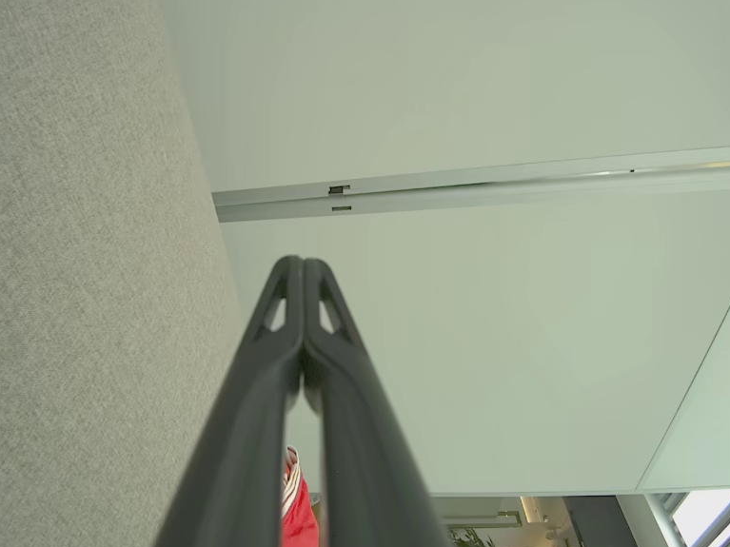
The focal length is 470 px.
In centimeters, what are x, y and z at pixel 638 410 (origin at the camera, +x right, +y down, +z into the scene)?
(55.5, 28.0, 105.3)

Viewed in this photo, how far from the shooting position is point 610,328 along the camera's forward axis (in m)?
0.898

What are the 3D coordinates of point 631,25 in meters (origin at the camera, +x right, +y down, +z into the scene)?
(0.309, -0.290, 0.568)

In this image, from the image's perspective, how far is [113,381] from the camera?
231 mm

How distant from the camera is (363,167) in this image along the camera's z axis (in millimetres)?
692

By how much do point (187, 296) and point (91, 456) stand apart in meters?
0.149

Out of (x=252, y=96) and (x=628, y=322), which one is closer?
(x=252, y=96)

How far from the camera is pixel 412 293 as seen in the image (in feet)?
2.712

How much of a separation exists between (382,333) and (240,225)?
0.334 m

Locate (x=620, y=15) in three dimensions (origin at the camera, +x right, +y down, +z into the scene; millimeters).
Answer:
(294, -299, 561)

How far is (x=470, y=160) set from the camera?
0.663 m

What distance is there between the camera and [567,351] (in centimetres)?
92.5

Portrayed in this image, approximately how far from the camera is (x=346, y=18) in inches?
22.78

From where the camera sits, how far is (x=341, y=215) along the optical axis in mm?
732

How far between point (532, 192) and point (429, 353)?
1.172 feet

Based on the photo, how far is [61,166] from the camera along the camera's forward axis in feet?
0.629

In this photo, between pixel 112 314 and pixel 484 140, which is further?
pixel 484 140

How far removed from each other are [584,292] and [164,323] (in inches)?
29.18

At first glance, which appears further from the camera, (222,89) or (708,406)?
(708,406)

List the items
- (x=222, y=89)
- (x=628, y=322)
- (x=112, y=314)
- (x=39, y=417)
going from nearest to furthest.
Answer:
(x=39, y=417), (x=112, y=314), (x=222, y=89), (x=628, y=322)

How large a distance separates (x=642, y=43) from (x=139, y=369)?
653mm

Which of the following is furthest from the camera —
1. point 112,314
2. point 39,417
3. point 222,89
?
point 222,89

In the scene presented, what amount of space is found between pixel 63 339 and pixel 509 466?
1137 millimetres
